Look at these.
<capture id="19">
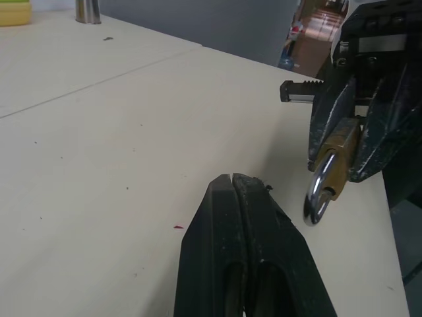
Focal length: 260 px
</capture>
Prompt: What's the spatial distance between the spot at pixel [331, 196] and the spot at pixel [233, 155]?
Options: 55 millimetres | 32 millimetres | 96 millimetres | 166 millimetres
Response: 166 millimetres

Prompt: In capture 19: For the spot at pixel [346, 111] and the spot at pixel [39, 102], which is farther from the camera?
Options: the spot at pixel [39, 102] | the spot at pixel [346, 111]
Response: the spot at pixel [39, 102]

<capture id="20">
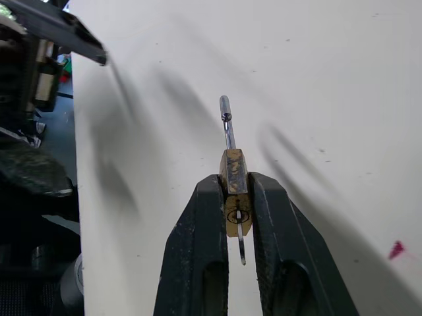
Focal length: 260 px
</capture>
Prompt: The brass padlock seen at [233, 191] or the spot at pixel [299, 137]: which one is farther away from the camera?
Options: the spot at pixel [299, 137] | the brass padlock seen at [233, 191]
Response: the spot at pixel [299, 137]

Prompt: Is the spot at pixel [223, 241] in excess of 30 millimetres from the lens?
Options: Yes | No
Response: Yes

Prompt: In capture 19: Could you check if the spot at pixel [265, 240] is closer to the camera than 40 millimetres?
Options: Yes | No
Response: No

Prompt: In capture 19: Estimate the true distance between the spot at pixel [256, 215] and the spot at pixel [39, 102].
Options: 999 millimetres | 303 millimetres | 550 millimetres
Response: 303 millimetres

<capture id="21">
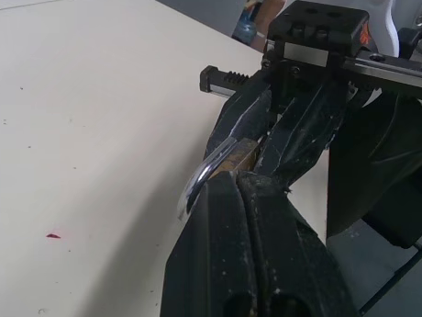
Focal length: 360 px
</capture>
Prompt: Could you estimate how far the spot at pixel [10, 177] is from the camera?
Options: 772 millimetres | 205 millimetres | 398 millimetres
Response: 205 millimetres

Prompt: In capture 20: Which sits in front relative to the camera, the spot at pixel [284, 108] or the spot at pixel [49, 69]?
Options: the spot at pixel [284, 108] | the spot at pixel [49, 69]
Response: the spot at pixel [284, 108]

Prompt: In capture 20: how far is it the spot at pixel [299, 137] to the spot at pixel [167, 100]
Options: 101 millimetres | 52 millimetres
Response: 101 millimetres

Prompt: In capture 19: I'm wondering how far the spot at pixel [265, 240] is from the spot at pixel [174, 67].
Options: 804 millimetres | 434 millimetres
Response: 434 millimetres

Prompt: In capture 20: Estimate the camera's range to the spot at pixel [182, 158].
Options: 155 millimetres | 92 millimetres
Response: 155 millimetres

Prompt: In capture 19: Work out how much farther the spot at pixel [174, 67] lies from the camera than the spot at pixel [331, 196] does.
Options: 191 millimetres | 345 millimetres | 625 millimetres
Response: 345 millimetres

